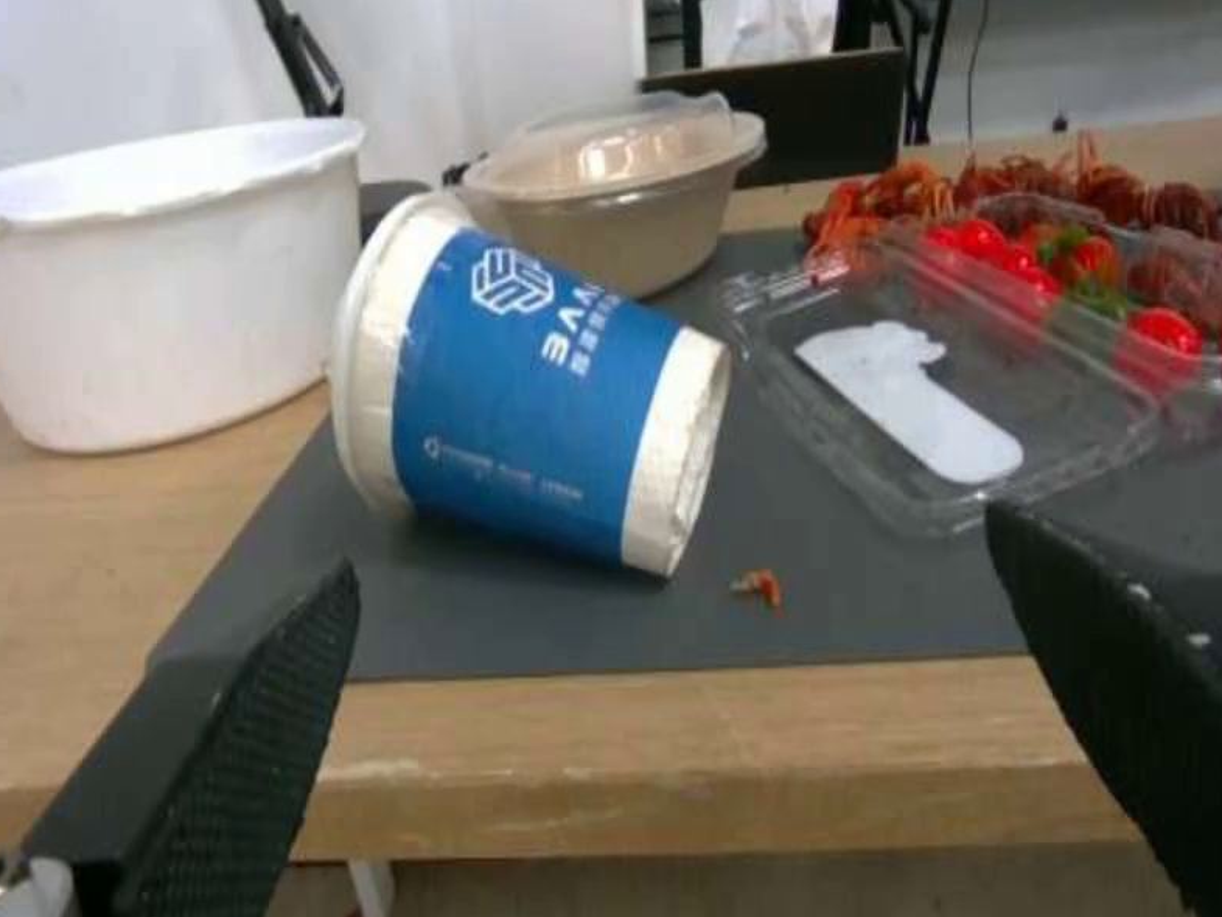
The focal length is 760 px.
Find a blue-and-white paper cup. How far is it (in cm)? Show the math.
Pixel: (513, 398)
Opposite edges: (334, 334), (718, 421)
Apparent span = √((718 − 334)² + (421 − 334)²) = 394 px
True span ≈ 13.1 cm
Depth = focal length × true span / apparent span = 760 × 13.1 / 394 = 25.3 cm
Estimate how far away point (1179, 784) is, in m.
0.08
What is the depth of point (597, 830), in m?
0.20
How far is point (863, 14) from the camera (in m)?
2.00
